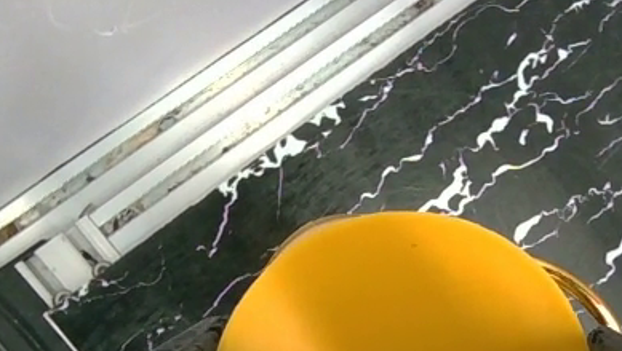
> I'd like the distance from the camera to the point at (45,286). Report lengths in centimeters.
around 45.3cm
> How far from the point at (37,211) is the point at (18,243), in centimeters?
around 2.5cm
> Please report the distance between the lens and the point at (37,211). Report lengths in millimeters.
around 484mm
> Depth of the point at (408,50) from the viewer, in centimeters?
around 47.7cm
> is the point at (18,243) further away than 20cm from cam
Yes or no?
yes
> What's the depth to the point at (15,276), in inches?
around 18.0in
